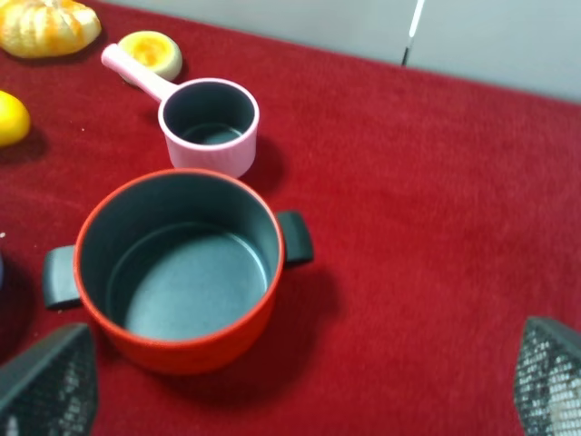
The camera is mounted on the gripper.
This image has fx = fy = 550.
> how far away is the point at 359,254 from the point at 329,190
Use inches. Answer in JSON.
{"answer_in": 2.8}
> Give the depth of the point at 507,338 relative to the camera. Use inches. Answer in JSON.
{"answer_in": 17.3}
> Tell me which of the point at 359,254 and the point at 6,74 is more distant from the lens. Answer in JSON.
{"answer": "point at 6,74"}
